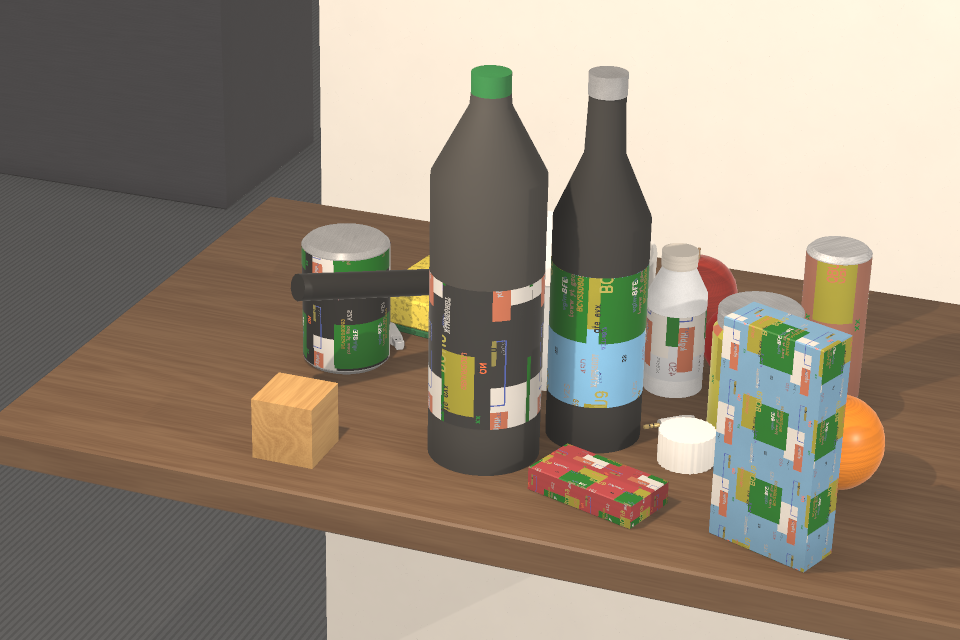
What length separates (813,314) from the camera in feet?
5.810

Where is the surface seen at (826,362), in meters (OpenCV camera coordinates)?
(0.237, 0.029, 1.496)

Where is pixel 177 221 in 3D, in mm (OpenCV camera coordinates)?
(-617, -201, 4468)

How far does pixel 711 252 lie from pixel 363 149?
38.8 centimetres

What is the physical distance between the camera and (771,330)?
4.978ft

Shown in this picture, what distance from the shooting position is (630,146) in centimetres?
221.4

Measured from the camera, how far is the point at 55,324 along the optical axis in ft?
13.143

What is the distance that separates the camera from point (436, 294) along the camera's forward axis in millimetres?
1644

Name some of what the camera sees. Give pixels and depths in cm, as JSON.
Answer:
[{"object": "cube", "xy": [294, 420], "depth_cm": 167.7}, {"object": "can", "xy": [346, 321], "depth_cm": 181.5}]

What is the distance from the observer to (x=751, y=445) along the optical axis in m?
1.558

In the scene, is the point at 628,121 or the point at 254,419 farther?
the point at 628,121

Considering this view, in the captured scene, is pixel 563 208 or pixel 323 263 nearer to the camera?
pixel 563 208

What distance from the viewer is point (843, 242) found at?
5.818 ft

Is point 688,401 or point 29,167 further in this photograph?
point 29,167

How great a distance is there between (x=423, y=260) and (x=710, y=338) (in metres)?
0.300

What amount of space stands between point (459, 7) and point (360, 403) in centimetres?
58.0

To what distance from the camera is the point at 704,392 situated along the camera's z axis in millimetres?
1822

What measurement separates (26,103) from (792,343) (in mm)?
3337
